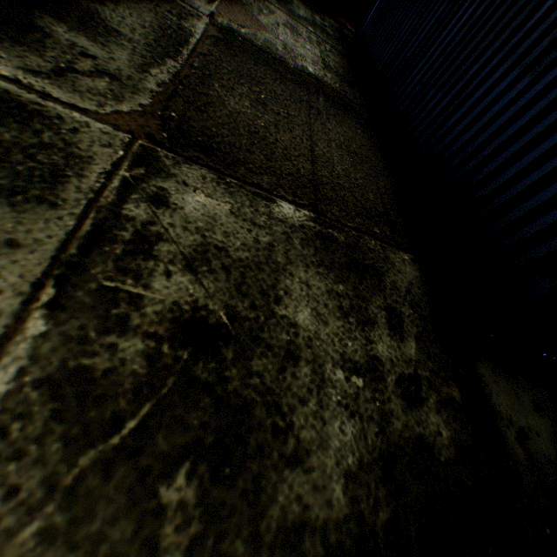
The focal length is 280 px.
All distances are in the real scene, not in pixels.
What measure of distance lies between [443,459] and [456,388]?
0.86 m

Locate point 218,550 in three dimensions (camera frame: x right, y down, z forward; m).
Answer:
(-0.33, 1.46, 1.50)

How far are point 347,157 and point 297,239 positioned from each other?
2.77 metres

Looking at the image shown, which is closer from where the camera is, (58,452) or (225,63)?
(58,452)

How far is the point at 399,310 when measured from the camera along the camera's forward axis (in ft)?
11.0

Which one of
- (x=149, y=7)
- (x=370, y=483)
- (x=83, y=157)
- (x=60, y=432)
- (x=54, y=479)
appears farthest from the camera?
(x=149, y=7)

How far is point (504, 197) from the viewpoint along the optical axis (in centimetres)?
349

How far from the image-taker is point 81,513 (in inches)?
53.0

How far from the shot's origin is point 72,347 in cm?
168

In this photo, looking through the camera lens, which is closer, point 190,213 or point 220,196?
point 190,213

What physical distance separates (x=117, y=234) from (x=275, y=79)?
4.93m

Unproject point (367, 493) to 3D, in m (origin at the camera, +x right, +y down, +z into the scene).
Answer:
(0.65, 1.56, 2.02)

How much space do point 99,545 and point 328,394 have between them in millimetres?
1626

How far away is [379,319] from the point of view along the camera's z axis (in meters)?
3.08

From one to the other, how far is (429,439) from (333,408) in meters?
1.05

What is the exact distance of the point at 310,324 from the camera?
2.61 metres

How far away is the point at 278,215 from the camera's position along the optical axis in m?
3.25

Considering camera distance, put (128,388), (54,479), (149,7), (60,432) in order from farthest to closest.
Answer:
(149,7)
(128,388)
(60,432)
(54,479)

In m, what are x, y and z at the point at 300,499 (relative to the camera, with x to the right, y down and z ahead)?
(0.14, 1.43, 1.80)

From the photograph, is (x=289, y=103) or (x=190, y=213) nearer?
(x=190, y=213)

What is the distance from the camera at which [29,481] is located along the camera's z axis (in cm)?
132

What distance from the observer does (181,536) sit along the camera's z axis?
1.46 meters

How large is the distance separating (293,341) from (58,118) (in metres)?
2.93
